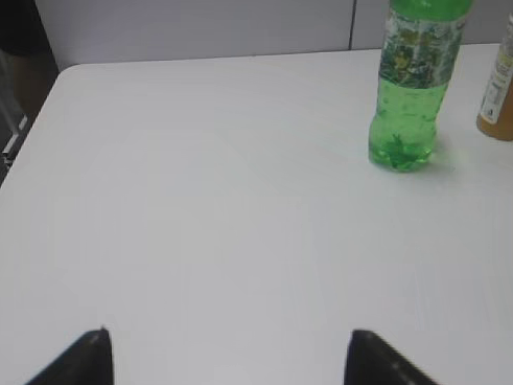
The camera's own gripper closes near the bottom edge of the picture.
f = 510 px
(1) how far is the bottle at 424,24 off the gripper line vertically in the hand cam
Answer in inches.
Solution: 3.2 up
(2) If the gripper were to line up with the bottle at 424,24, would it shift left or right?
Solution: right
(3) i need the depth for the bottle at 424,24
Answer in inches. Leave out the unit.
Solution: 14.4
